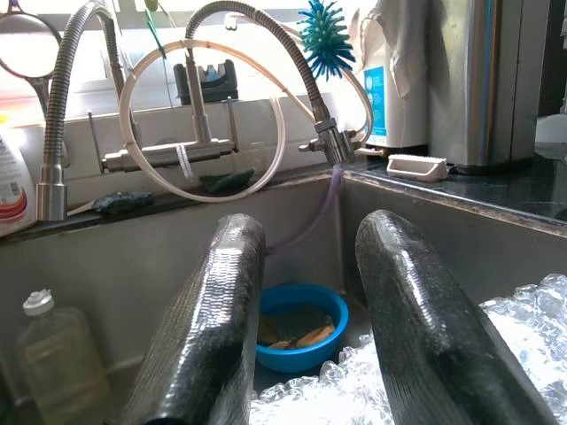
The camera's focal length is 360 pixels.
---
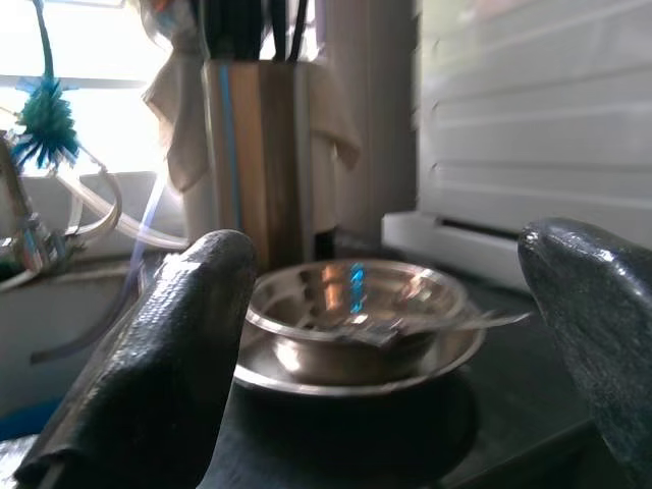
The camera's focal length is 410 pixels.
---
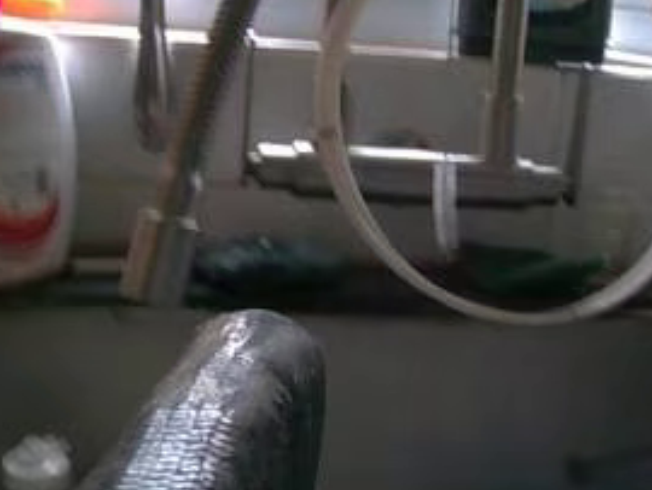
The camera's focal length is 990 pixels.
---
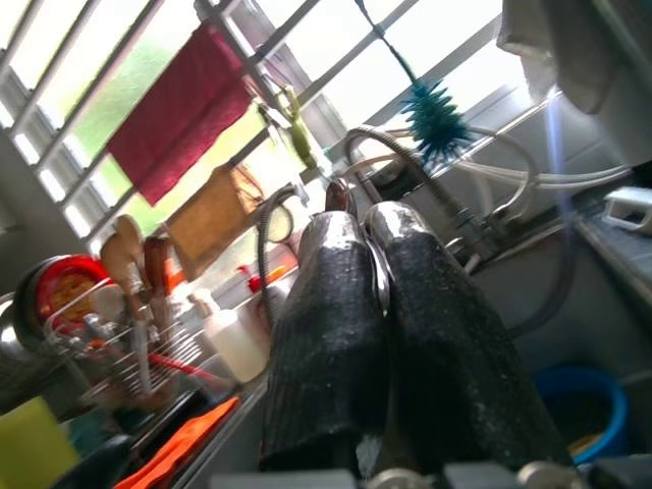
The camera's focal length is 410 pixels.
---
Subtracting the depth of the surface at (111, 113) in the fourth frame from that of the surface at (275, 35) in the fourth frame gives -7.9 inches.
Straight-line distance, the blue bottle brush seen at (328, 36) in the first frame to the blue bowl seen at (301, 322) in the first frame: 15.1 inches.
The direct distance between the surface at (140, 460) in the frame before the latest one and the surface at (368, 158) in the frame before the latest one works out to 18.0 inches.
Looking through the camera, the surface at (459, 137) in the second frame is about 20.3 inches away.
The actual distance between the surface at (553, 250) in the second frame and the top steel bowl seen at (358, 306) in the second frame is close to 8.9 inches.
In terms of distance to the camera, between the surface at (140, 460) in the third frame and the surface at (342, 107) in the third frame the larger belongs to the surface at (342, 107) in the third frame.
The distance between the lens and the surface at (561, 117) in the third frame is 21.5 inches.
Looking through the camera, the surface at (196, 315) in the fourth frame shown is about 31.6 inches away.
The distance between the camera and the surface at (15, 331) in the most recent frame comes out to 30.0 inches.
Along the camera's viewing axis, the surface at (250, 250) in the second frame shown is 3.6 inches out.
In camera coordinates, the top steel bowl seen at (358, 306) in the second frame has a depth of 11.9 inches.
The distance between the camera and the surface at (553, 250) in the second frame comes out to 3.3 inches.
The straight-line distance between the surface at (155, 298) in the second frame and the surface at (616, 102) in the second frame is 17.4 inches.
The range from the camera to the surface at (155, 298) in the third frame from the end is 2.6 inches.
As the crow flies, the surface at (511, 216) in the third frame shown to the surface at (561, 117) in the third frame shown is 2.6 inches.
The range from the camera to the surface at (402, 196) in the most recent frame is 23.8 inches.
